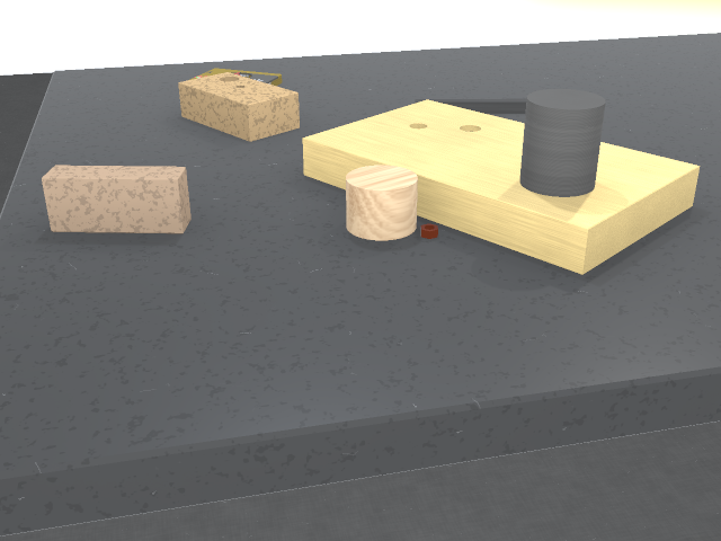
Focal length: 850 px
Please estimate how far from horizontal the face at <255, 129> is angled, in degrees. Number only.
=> 89
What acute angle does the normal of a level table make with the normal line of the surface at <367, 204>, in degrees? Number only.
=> 90
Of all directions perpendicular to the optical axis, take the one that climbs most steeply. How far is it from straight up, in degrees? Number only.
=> 27
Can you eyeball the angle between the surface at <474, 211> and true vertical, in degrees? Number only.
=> 0
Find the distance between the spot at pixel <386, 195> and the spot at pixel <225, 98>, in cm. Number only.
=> 23
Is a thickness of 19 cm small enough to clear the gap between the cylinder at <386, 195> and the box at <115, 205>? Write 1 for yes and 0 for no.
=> 0
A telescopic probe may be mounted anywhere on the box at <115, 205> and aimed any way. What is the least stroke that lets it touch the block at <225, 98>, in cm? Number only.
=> 15
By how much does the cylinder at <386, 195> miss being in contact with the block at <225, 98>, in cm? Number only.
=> 16
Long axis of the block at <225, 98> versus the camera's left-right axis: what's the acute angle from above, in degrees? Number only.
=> 46
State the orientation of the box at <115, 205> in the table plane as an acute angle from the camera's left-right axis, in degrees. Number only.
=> 3
